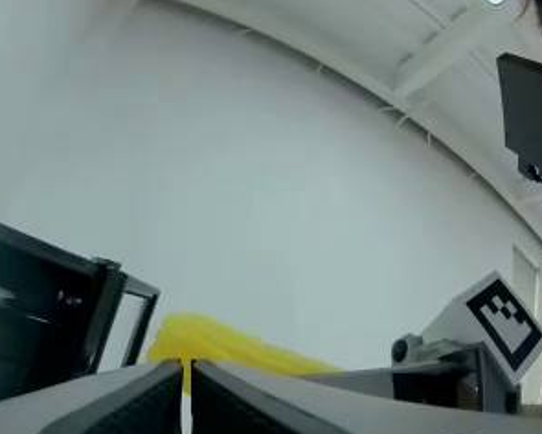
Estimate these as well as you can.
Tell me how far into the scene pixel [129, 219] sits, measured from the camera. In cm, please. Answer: approximately 109.7 cm
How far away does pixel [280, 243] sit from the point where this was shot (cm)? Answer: approximately 140.4 cm
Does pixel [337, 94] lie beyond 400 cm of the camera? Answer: nope
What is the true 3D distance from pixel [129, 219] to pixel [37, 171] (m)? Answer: approximately 0.492 m
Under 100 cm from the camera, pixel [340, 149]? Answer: nope
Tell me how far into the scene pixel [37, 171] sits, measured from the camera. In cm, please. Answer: approximately 93.7 cm
